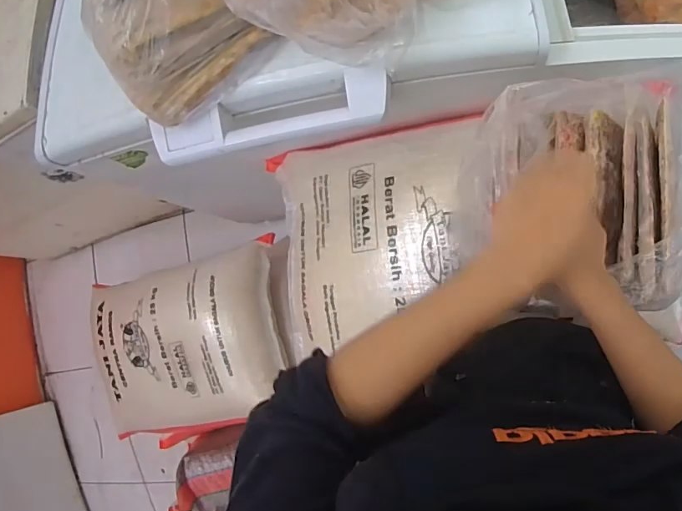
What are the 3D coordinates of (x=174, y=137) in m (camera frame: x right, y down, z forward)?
(-0.216, -0.138, 0.609)

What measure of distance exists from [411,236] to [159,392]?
74.2cm

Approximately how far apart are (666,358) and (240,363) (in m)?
0.84

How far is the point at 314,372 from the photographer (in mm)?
366

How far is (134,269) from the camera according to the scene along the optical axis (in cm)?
155.0

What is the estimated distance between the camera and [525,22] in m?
0.50

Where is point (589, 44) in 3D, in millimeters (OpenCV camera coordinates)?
(291, -264, 539)

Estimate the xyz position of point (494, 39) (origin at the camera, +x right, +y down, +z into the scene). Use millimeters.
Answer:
(152, -232, 497)

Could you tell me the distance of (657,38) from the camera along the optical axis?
1.758 feet

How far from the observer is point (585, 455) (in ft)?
0.76

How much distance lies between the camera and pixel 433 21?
1.703 ft

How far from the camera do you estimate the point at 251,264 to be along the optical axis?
3.557 ft

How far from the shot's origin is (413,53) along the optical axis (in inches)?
20.10

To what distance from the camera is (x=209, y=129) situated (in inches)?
23.46
